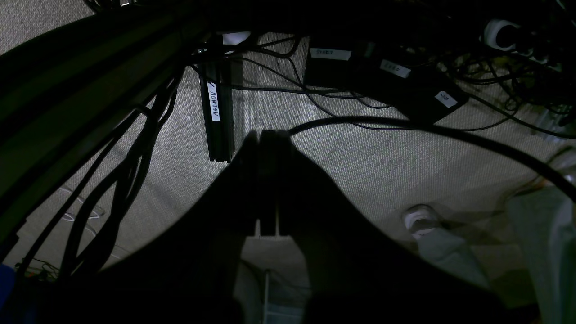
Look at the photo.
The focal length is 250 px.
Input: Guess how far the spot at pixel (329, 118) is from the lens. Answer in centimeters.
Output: 63.6 cm.
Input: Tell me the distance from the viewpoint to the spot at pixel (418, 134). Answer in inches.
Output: Around 25.7 in.
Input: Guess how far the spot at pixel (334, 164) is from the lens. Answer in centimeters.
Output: Looks like 71.4 cm.
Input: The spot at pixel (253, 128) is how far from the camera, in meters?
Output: Somewhere near 0.664 m.
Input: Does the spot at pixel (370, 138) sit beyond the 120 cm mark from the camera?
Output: nope
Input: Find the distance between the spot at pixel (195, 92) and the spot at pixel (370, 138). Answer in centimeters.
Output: roughly 45.8 cm
